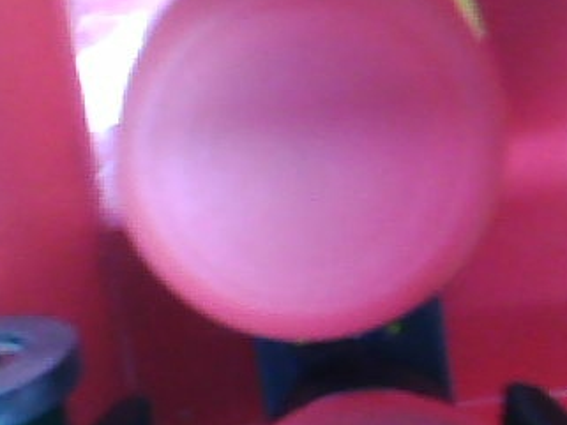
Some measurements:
Which is nearer in depth, the point at (264,34) or the point at (60,270)? Reply in plain English.
Answer: Weighing the point at (264,34) against the point at (60,270) for camera distance, the nearer is the point at (264,34).
Which is nearer in depth, the point at (498,36) or the point at (278,187)? Reply in plain English.
Answer: Weighing the point at (498,36) against the point at (278,187) for camera distance, the nearer is the point at (278,187).
Which is nearer in depth, the point at (90,4) or the point at (382,57)? Reply in plain English.
Answer: Weighing the point at (90,4) against the point at (382,57) for camera distance, the nearer is the point at (382,57).
How far is the point at (264,34) to the point at (525,365)? Reply in plain English.
Answer: As the crow flies, the point at (264,34) to the point at (525,365) is 111 millimetres.
